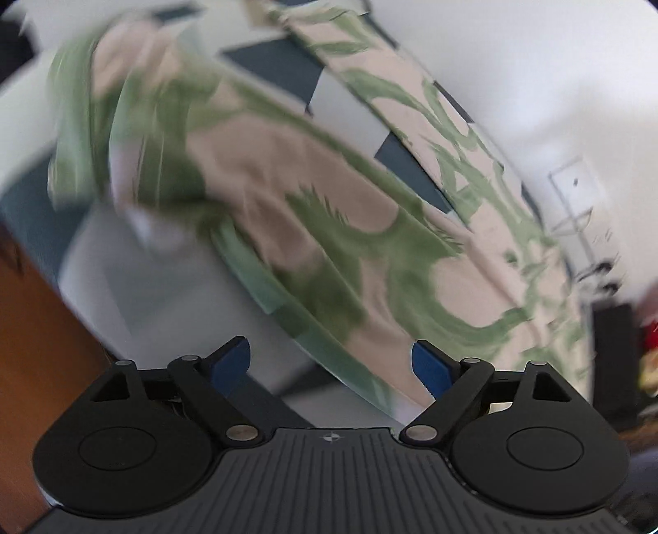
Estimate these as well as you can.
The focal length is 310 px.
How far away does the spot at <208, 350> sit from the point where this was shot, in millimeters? ~153 millimeters.
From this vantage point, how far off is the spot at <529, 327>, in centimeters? ~34.5 centimeters.
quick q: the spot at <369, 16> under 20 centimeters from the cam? Nope.
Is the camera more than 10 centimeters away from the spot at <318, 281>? Yep.
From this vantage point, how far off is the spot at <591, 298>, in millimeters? ~649 millimeters.
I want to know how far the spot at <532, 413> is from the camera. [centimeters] ~6.0 centimeters.
